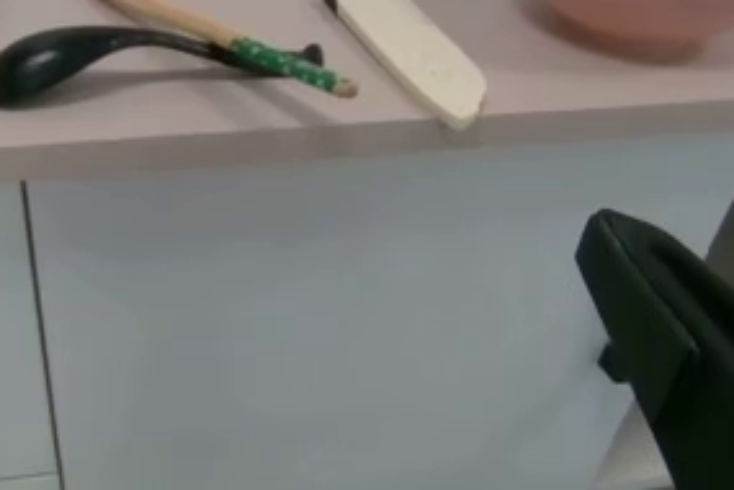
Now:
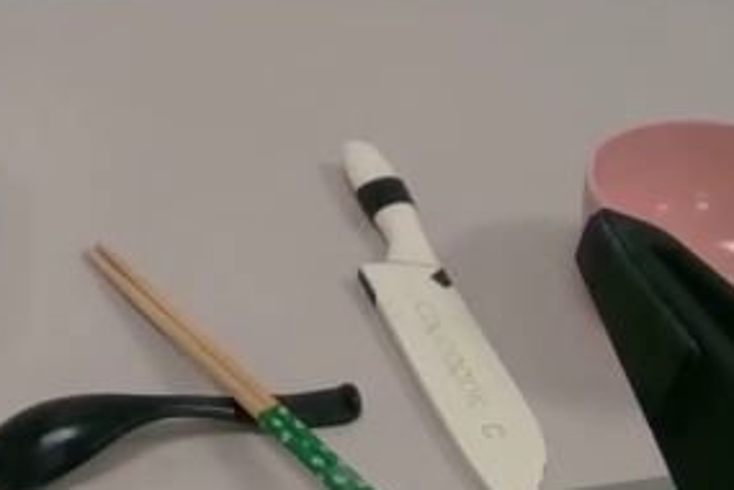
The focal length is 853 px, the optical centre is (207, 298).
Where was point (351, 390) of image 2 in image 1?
[315, 49]
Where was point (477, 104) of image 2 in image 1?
out of view
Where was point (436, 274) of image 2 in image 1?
out of view
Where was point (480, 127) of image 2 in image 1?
out of view
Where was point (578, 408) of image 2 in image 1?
[517, 71]
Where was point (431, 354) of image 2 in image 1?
[386, 32]
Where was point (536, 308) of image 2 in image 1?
[483, 18]
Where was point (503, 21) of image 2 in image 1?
out of view
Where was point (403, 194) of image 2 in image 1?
out of view
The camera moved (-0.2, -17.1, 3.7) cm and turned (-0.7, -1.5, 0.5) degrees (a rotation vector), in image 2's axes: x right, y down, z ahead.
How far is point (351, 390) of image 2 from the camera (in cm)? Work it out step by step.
Same point in image 1: (315, 49)
Lens distortion: small
With the camera's turn undone = (315, 49) rotated by (0.7, 1.5, -0.5) degrees = (336, 36)
Disparity in y = 36 - 390 = -354 px
Pixels from centre = 36 - 298 = -262 px
Depth = (focal length × move down - pixels from centre × move ahead) / disparity = (853 × (-17.1) - (-262) × 3.7) / (-354) = (-14586.3 - (-969.4)) / (-354) = -13616.9 / (-354) = 38.5 cm
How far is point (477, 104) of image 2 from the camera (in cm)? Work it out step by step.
Same point in image 1: out of view, so can't triangulate
Estimated depth ≈ 61.0 cm
